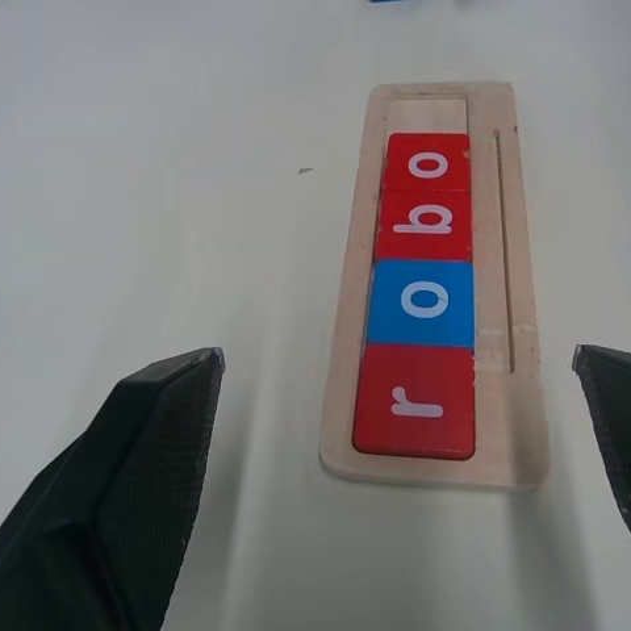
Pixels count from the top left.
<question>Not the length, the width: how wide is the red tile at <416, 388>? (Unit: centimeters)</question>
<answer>about 3.1 cm</answer>
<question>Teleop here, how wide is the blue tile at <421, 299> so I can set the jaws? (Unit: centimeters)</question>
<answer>about 3.1 cm</answer>
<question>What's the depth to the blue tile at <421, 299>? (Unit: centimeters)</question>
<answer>about 15.8 cm</answer>
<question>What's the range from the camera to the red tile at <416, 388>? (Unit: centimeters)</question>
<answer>about 14.2 cm</answer>
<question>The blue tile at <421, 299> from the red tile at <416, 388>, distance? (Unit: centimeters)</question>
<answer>about 3.0 cm</answer>
